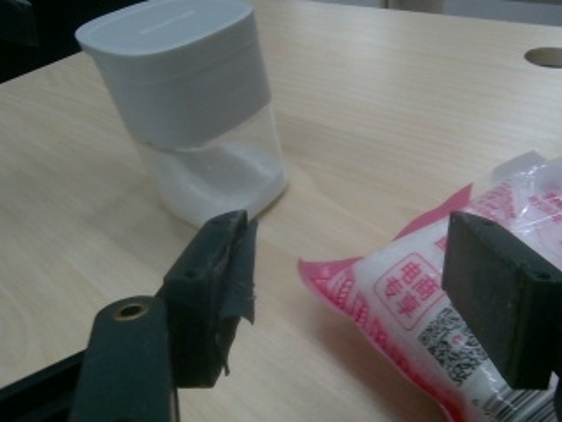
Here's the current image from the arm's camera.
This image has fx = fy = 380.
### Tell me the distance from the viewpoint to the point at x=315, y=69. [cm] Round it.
40

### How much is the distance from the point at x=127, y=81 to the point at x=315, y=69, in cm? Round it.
26

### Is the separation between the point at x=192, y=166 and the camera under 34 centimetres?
yes

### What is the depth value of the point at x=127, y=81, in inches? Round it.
7

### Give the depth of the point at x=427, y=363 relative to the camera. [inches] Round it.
5

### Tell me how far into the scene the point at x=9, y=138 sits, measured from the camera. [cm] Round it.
39

